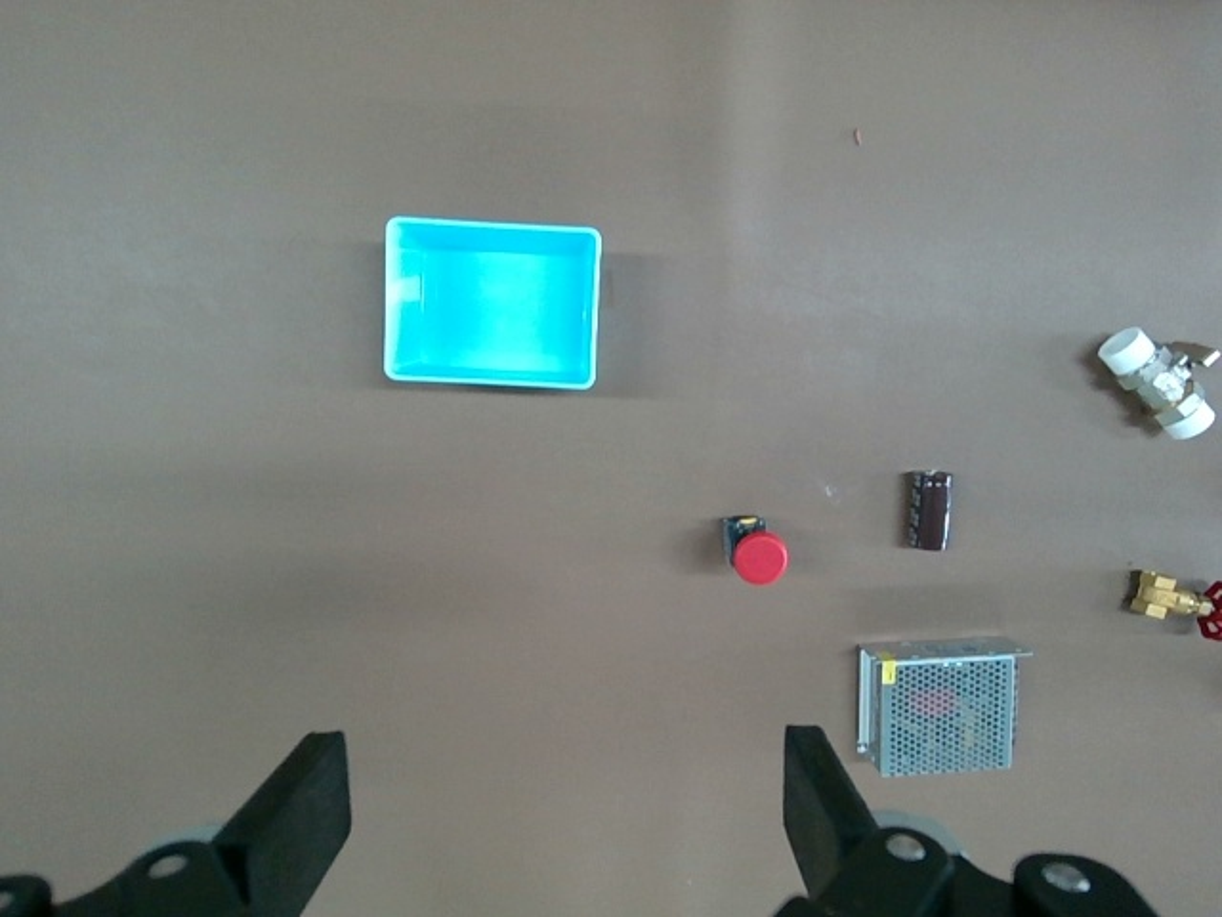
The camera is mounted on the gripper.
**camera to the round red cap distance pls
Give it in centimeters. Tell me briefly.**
Around 53.1 cm.

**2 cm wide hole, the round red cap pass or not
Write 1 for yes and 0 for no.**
0

